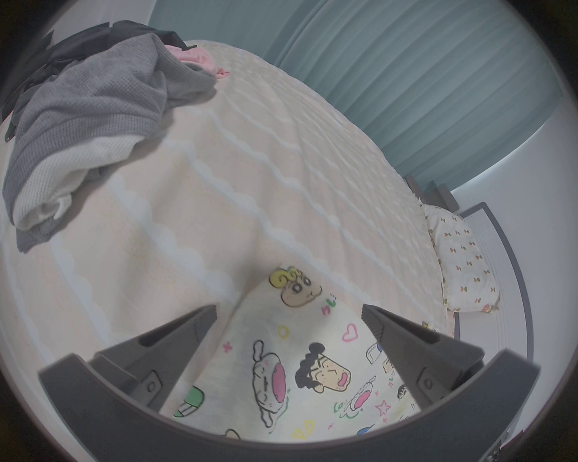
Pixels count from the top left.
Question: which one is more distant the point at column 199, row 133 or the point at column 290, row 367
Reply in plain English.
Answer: The point at column 199, row 133 sits farther back.

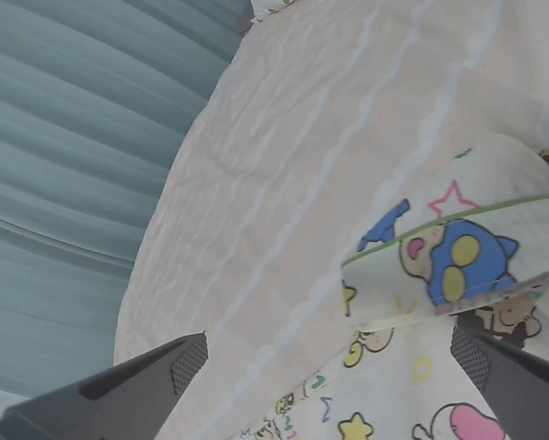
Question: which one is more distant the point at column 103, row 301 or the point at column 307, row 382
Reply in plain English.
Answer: The point at column 103, row 301 sits farther back.

